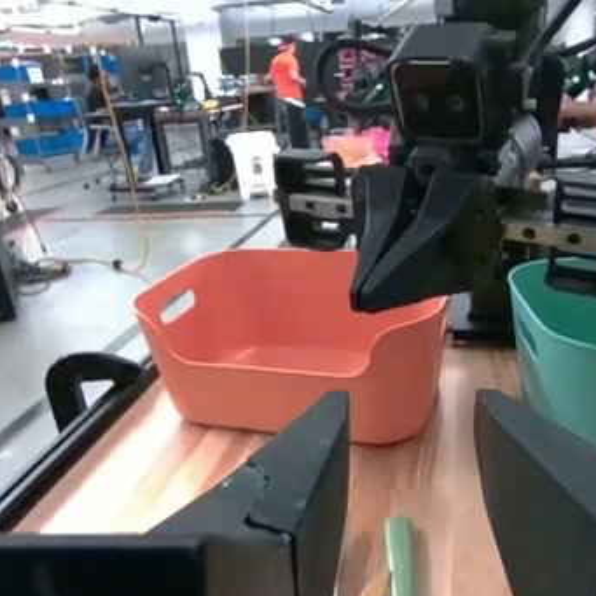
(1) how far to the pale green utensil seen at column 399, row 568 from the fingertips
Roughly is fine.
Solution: 0.29 m.
